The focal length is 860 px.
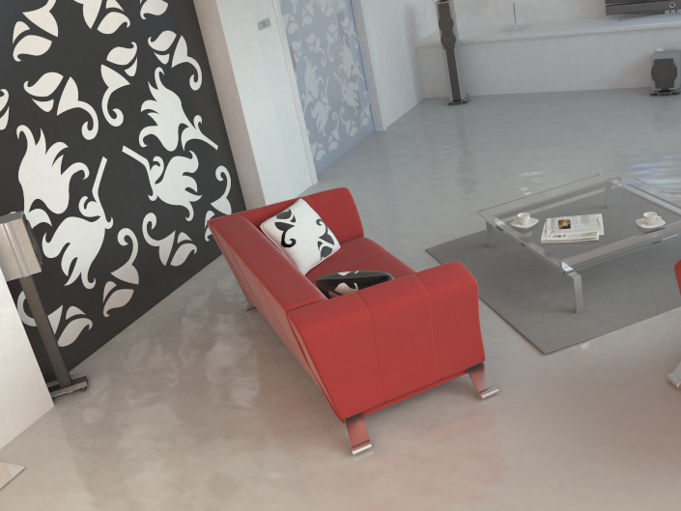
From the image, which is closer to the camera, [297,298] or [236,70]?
[297,298]

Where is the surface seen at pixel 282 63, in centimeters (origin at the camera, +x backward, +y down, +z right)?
(-733, -164, -49)

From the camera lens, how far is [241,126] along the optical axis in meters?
6.61

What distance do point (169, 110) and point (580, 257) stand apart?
306 centimetres

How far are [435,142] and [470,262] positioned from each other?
2813mm

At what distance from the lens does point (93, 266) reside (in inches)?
219

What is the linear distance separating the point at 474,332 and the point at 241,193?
314cm

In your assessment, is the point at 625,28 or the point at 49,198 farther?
the point at 625,28

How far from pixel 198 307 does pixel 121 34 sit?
73.9 inches

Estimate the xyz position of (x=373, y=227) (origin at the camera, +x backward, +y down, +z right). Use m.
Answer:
(-6.61, -0.22, 0.26)

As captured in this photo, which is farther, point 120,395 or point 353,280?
point 120,395

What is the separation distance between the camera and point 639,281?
5.02 meters

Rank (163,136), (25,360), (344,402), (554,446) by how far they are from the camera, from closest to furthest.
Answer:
(554,446)
(344,402)
(25,360)
(163,136)

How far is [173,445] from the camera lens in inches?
176

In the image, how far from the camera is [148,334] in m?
5.69

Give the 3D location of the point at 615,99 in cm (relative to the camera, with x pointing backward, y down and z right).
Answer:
(-844, -157, 277)

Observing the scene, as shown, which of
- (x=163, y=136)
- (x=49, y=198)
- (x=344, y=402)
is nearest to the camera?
(x=344, y=402)

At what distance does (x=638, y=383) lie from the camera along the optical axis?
163 inches

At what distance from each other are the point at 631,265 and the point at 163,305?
10.4 ft

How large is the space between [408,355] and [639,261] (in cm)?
194

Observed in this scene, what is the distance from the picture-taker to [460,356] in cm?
428

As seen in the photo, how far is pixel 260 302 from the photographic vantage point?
4882 mm

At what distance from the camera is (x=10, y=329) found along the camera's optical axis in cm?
481
